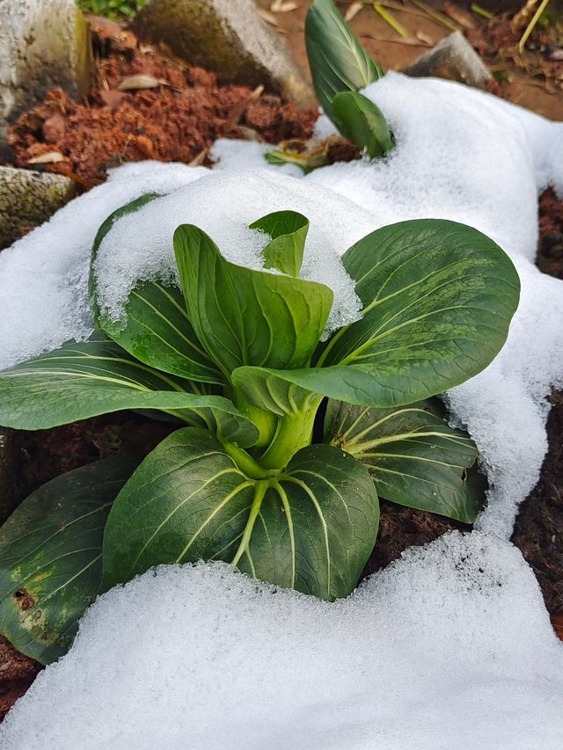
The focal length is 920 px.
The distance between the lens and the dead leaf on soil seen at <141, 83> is 778 millimetres.
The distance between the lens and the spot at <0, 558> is 522 millimetres.
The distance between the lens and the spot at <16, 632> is 505 millimetres.
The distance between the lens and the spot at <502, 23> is 1087 millimetres.
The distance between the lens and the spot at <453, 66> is 831 millimetres.
